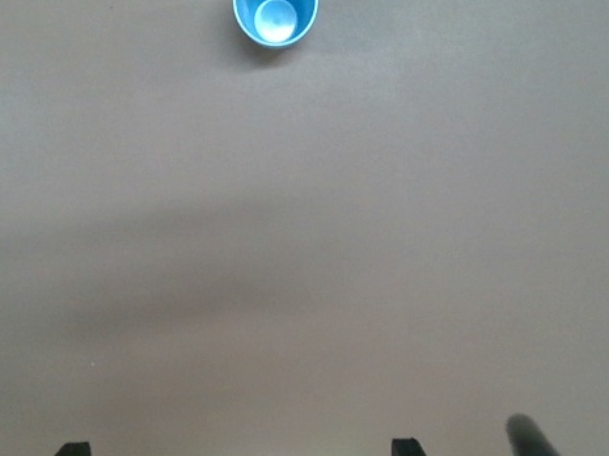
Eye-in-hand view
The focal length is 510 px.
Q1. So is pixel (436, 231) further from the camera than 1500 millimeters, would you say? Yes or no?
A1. no

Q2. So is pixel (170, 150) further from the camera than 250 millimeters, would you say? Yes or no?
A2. yes

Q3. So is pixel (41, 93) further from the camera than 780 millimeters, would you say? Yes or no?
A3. no

